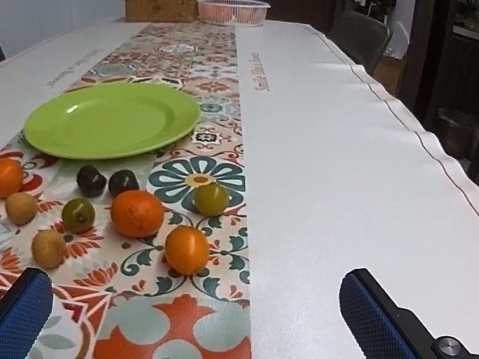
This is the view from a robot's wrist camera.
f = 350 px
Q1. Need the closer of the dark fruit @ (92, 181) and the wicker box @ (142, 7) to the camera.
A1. The dark fruit

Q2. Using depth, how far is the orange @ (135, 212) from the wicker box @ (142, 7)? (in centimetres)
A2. About 110.5 centimetres

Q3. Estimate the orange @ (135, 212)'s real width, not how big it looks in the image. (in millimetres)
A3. About 39 millimetres

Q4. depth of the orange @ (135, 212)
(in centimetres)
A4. About 24.9 centimetres

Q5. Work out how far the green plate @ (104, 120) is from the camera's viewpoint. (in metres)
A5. About 0.438 metres

